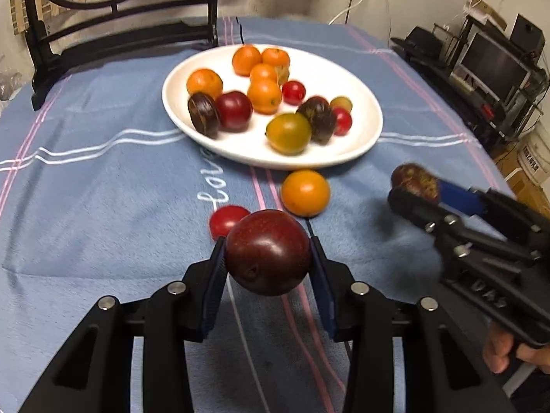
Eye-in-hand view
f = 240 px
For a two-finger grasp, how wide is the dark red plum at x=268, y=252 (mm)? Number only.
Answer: 40
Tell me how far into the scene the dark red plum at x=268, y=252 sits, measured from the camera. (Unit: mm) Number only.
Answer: 97
